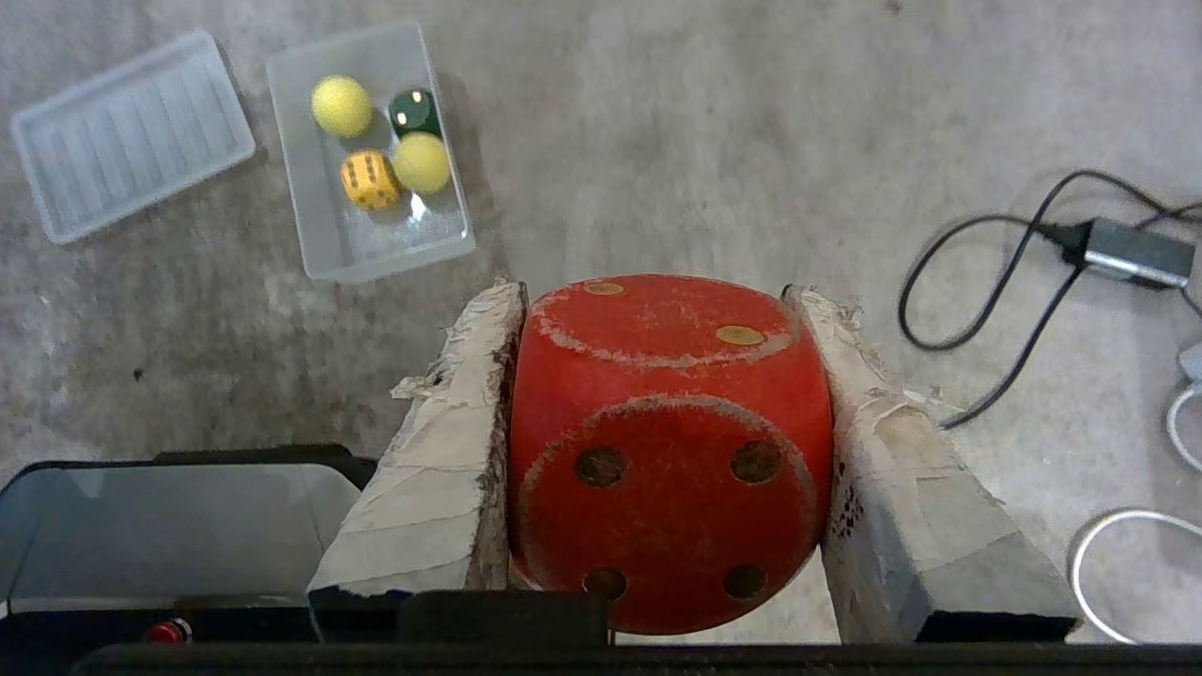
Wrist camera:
Which half of the picture (right or left) would you mask so that the fuzzy yellow-green tennis ball stays visible?
a. left
b. right
b
Could the gripper sweep through the whole right half of the photo and hit the yellow die seen at 369,184?
a. yes
b. no
b
If the camera pans steadily, which direction, left or right, makes the fuzzy yellow-green tennis ball drop out of view soonest?
a. right
b. left
a
